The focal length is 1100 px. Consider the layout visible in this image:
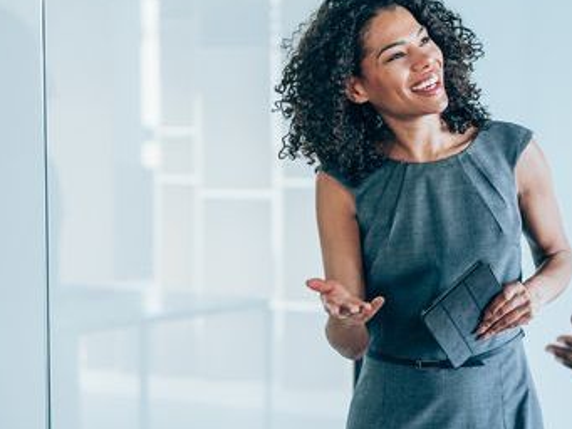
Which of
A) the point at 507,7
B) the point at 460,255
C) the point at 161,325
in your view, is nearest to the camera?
the point at 460,255

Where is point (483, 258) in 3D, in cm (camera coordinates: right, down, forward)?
(38, 9, 210)

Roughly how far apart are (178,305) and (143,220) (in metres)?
0.26

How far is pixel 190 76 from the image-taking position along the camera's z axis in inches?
106

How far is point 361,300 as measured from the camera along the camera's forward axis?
6.66ft

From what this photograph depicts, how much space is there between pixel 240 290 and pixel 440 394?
946mm

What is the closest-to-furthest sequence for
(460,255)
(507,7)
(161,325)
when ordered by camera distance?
(460,255)
(161,325)
(507,7)

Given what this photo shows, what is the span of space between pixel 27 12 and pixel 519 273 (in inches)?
44.5

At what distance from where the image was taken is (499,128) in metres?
2.23

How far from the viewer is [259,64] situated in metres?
2.93

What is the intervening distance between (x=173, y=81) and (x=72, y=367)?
70 centimetres

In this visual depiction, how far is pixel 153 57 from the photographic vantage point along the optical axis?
259cm

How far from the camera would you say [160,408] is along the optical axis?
105 inches

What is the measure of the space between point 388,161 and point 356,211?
124mm

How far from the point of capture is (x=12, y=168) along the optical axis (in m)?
2.30

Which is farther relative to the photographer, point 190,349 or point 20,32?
point 190,349

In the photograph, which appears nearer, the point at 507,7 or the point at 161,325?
the point at 161,325

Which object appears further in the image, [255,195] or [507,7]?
[507,7]

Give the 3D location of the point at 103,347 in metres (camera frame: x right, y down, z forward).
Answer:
(-0.40, 0.30, 2.52)

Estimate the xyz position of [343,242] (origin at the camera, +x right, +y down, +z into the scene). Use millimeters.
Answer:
(111, 54, 2144)

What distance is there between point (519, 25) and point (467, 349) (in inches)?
69.6

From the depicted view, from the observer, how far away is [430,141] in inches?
86.8

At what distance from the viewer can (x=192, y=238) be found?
2.69 metres
